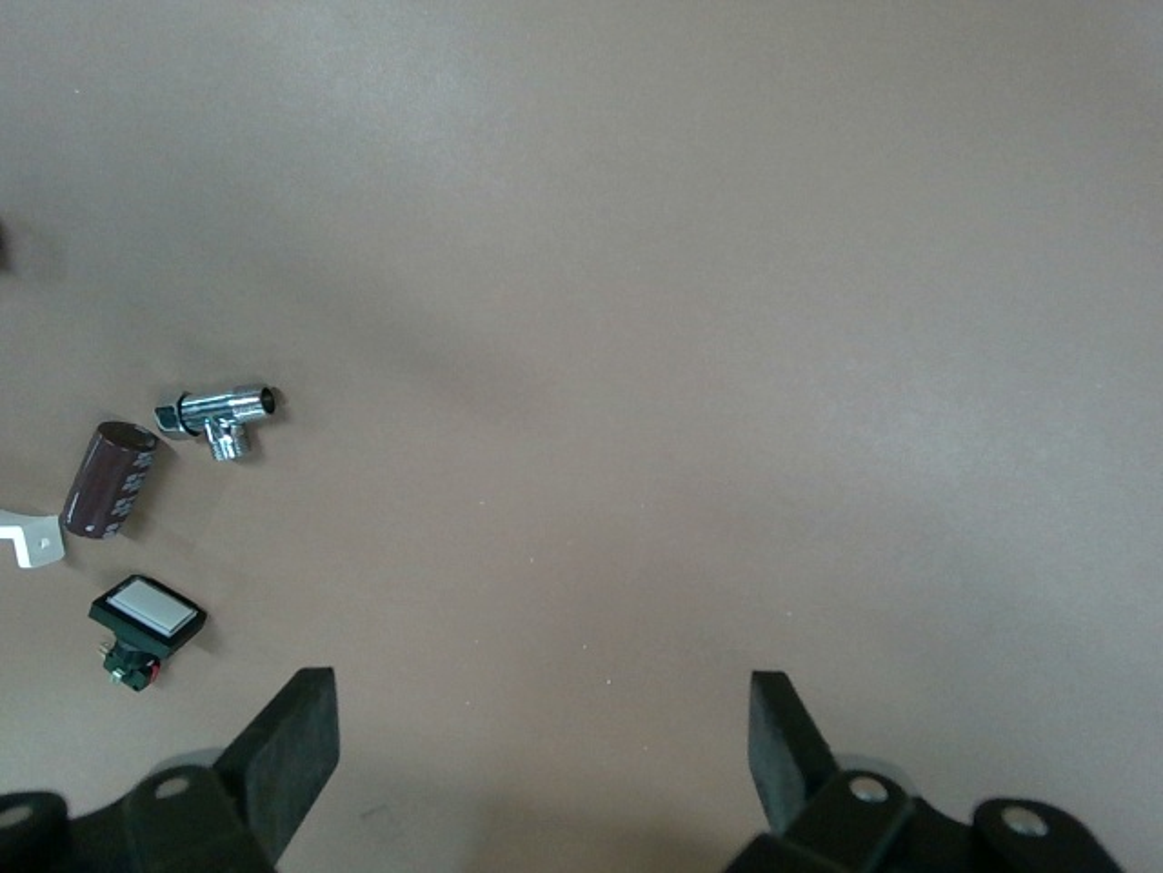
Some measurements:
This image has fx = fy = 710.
Prompt: If the wrist turned the camera toward the chrome fitting at (x=188, y=417), would it be turning left or right?
Response: left

Prompt: Pushing it away from the image centre, which direction does the chrome fitting at (x=188, y=417) go: right or left?
Response: left

